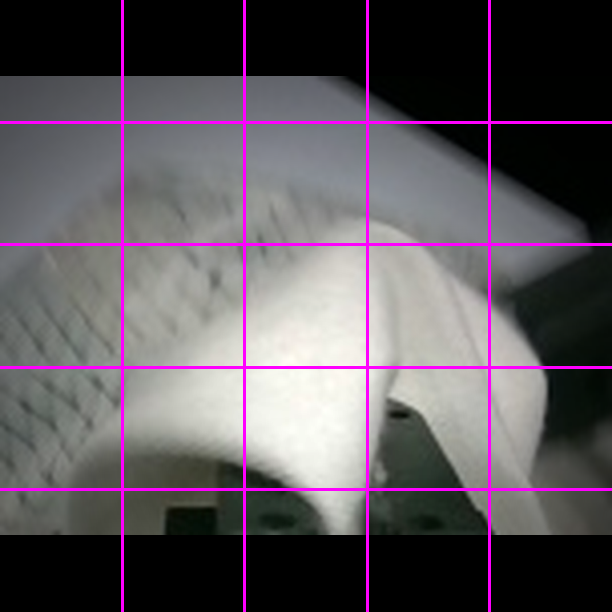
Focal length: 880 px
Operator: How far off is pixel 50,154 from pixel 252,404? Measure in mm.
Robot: Pixel 252,404 and pixel 50,154 sit about 345 millimetres from each other.
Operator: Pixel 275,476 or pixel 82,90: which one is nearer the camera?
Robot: Of the two, pixel 275,476 and pixel 82,90, the one nearest the camera is pixel 275,476.
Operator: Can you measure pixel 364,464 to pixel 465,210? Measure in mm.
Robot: A string stretched from pixel 364,464 to pixel 465,210 would measure 382 millimetres.
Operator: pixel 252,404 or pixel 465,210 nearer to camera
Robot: Of pixel 252,404 and pixel 465,210, nearest the camera position is pixel 252,404.
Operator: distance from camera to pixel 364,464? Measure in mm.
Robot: Pixel 364,464 appears at a camera distance of 91 millimetres.
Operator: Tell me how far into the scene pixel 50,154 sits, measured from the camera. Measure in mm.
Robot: Seen from the camera, pixel 50,154 lies at a depth of 409 millimetres.
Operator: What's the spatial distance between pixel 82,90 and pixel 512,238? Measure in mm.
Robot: Taking depth into account, pixel 82,90 and pixel 512,238 are 231 millimetres apart.
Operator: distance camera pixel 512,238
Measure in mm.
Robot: Relative to the camera, pixel 512,238 sits at a depth of 454 millimetres.
